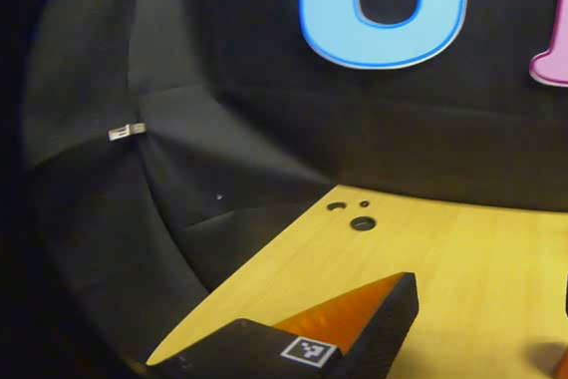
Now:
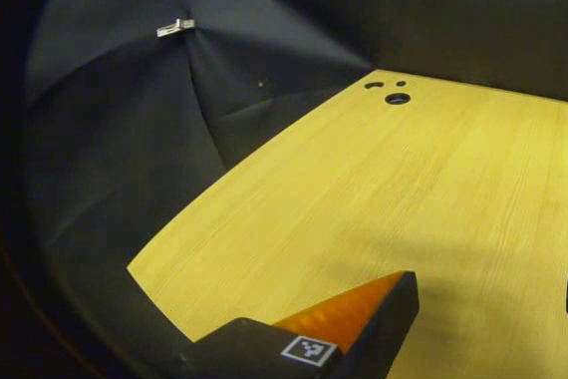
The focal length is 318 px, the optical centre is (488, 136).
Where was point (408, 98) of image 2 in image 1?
[374, 222]
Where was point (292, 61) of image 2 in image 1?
[249, 175]
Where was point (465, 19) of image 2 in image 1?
[425, 139]
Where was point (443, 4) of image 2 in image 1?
[400, 123]
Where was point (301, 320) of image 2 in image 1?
on the gripper
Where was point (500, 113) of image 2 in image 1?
[470, 232]
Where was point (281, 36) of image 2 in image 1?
[235, 148]
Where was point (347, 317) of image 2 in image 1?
on the gripper
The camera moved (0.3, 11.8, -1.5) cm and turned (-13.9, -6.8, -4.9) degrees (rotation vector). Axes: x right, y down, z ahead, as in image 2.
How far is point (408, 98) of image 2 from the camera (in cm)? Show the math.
In image 1: (374, 222)
Lens distortion: too large to triangulate
Depth by eye ≈ 66.6 cm
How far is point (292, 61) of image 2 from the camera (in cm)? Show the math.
In image 1: (249, 175)
Lens distortion: too large to triangulate
Depth by eye ≈ 66.2 cm
